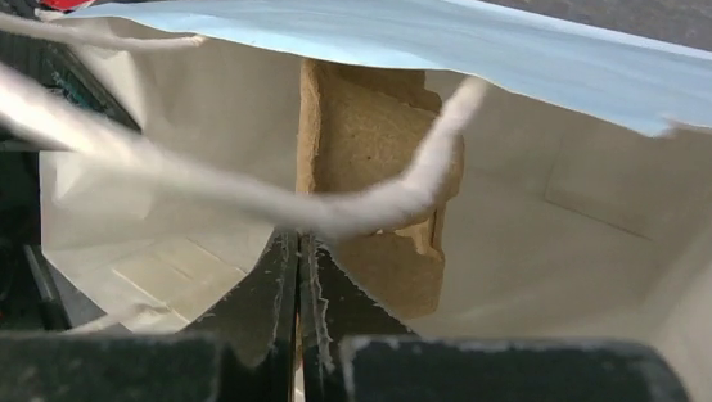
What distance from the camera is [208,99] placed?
241mm

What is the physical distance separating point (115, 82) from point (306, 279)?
0.491 feet

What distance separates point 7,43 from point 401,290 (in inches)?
6.45

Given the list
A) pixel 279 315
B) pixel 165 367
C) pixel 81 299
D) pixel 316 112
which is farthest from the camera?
pixel 81 299

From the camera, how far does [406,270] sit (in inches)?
6.34

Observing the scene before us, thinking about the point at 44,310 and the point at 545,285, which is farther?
the point at 44,310

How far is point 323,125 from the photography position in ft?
0.47

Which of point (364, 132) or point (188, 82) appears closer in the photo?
point (364, 132)

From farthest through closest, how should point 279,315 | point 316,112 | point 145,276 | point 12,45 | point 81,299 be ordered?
point 81,299 → point 145,276 → point 12,45 → point 316,112 → point 279,315

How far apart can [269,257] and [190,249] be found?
136 mm

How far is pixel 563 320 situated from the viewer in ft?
1.01

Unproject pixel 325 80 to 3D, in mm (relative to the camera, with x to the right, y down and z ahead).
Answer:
(-8, -32, 144)

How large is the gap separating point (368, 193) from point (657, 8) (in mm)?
356

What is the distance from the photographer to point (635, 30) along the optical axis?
0.40m

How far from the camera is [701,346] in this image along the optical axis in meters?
0.27

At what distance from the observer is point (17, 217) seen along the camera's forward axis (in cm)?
45.5

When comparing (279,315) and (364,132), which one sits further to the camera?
(364,132)

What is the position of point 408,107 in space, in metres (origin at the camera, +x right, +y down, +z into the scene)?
(0.014, -0.026, 0.153)

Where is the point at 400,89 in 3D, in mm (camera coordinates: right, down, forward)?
(12, -31, 152)

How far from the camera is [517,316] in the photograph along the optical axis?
31.6 centimetres

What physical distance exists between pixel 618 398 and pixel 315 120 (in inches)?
4.53

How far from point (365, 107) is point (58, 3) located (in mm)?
501

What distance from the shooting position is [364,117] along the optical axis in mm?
148
